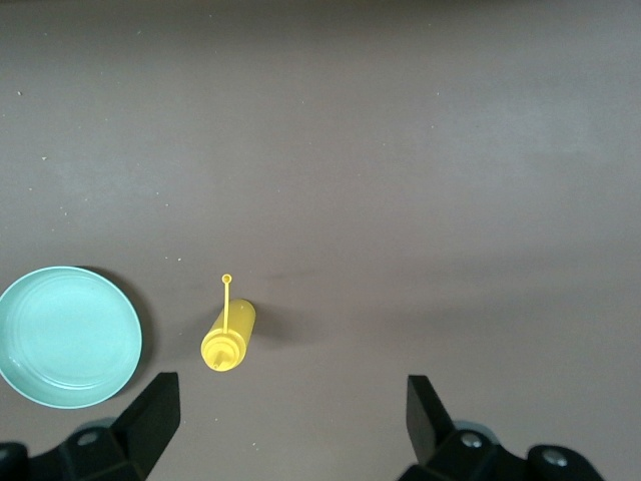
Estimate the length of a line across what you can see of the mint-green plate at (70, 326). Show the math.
Actual size ~ 19.8 cm
Edges: (71, 267), (71, 408)
Apparent size = 408 - 267 = 141 px
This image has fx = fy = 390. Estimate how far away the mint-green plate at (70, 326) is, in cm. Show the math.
Distance from the camera = focal length * actual size / apparent size = 390 * 19.8 / 141 = 54.8 cm
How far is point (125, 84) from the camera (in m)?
0.52
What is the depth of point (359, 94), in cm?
53.2
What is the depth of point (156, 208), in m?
0.53
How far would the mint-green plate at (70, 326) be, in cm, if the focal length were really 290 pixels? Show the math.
Distance from the camera = focal length * actual size / apparent size = 290 * 19.8 / 141 = 40.7 cm
